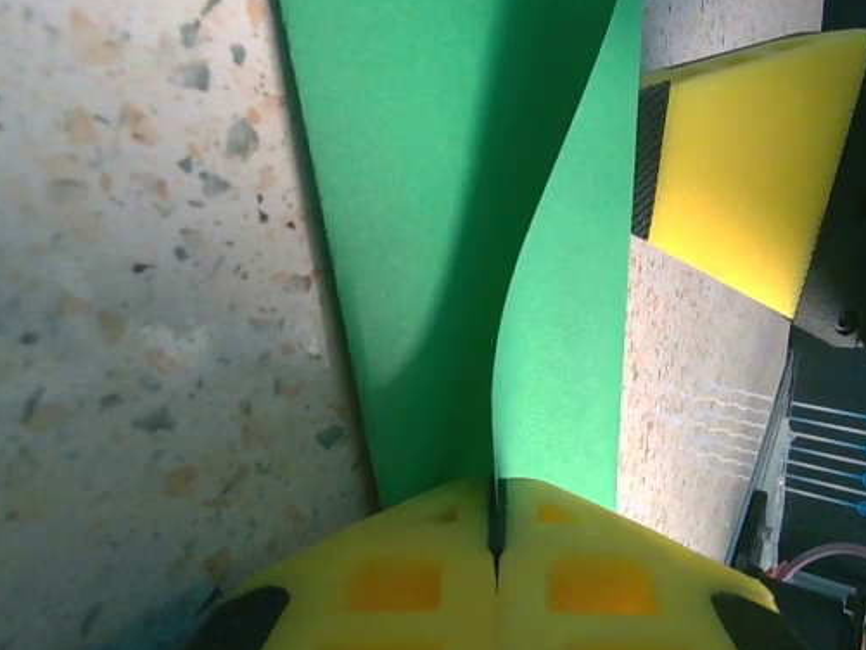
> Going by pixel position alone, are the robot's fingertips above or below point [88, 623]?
above
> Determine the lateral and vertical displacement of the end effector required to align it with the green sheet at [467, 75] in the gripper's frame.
4 millimeters left / 56 millimeters up
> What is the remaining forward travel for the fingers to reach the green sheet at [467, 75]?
17 millimeters
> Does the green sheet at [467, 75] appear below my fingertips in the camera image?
no
